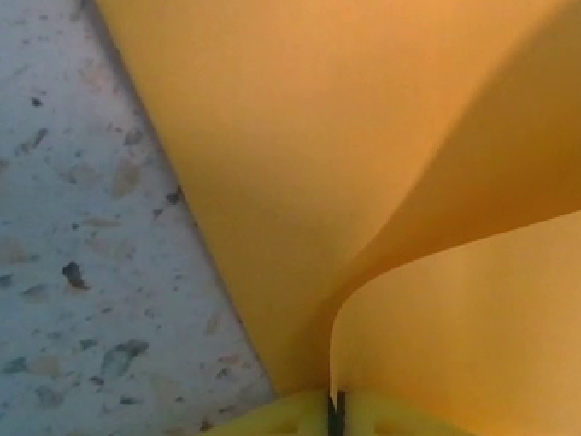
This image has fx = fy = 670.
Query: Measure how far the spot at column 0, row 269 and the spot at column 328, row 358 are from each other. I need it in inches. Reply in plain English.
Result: Looks like 1.7 inches.
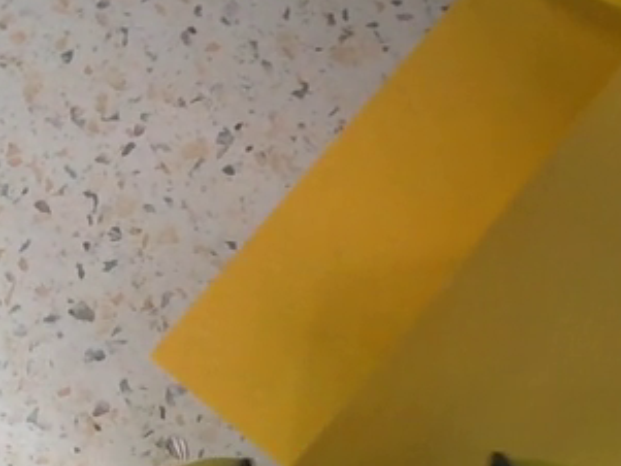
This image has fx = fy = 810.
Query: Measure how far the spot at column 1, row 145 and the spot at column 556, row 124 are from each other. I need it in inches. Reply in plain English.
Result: Looks like 4.3 inches.
